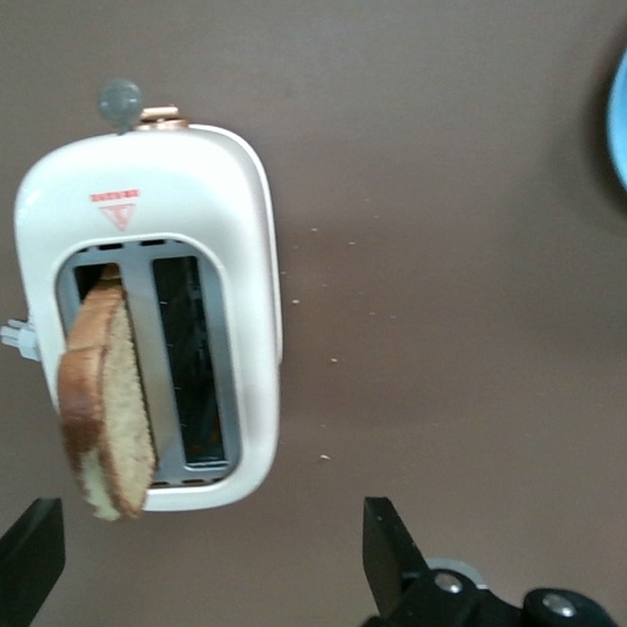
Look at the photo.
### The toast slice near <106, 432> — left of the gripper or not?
Yep.

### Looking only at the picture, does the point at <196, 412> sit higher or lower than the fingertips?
Higher.

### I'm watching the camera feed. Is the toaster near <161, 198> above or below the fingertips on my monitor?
Above.

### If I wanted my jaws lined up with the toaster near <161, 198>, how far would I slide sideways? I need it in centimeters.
left 3.1

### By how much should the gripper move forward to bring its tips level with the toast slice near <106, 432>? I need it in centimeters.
5.3

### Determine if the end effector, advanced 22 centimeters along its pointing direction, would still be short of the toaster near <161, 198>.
Nope.

